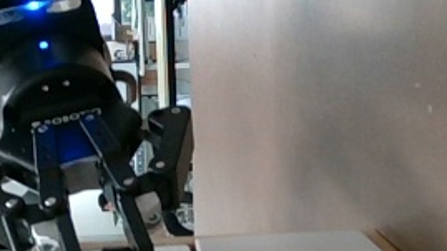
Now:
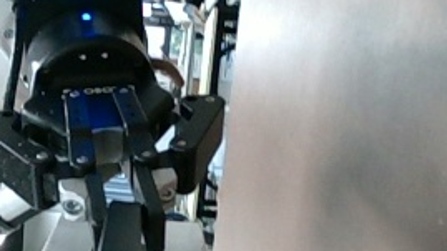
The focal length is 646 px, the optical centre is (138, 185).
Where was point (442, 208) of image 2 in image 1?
[417, 72]
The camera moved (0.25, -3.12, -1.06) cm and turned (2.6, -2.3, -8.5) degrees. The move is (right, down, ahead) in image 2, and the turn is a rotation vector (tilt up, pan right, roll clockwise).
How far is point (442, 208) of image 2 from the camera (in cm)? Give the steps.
In image 1: (417, 72)
Lens distortion: small
With the camera's turn undone = (417, 72) rotated by (-2.6, 2.3, 8.5) degrees = (458, 145)
Parallax in y = 145 - 208 = -63 px
Pixels from centre = 145 - 185 = -40 px
Depth = (focal length × move down - pixels from centre × move ahead) / parallax = (646 × (-3.12) - (-40) × (-1.06)) / (-63) = (-2015.52 - 42.4) / (-63) = -2057.92 / (-63) = 32.7 cm
